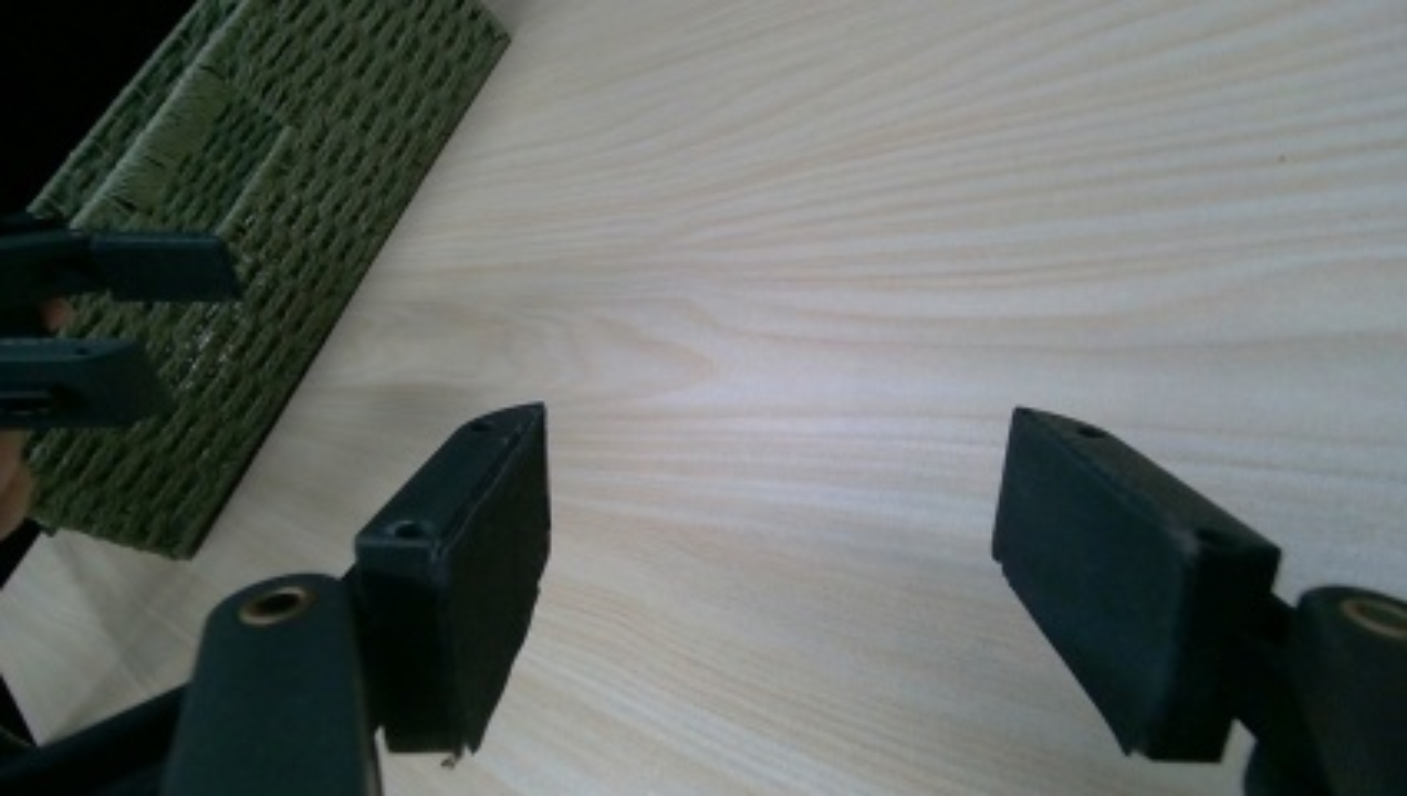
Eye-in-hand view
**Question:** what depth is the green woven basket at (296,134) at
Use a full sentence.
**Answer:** From the lens, the green woven basket at (296,134) is about 39.7cm away.

